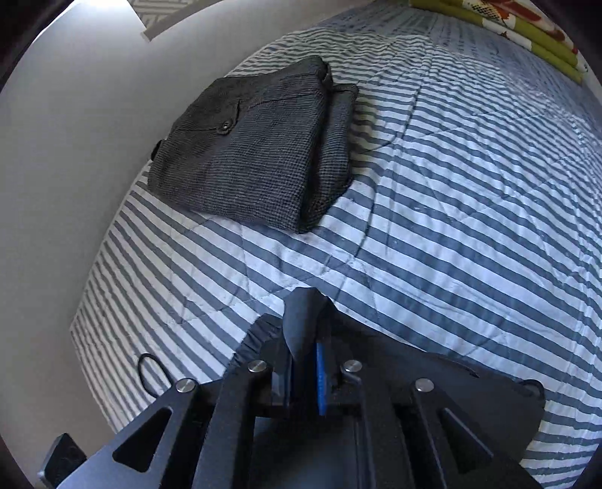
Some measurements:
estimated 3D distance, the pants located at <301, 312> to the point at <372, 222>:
4.5 inches.
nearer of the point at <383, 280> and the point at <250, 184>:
The point at <383, 280>.
